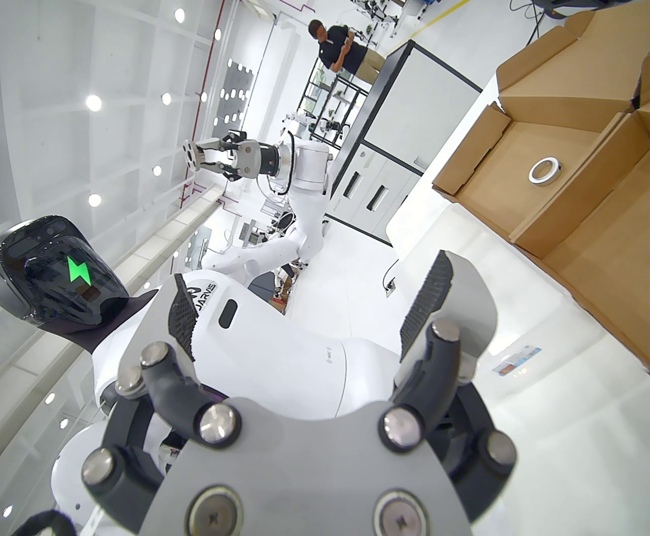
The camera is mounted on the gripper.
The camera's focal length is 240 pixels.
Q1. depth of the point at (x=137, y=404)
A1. 0.075 m

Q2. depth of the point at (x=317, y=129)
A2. 3.458 m

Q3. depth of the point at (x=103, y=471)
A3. 0.053 m

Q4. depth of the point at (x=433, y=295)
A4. 0.085 m

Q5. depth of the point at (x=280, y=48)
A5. 5.766 m

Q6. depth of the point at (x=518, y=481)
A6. 0.274 m

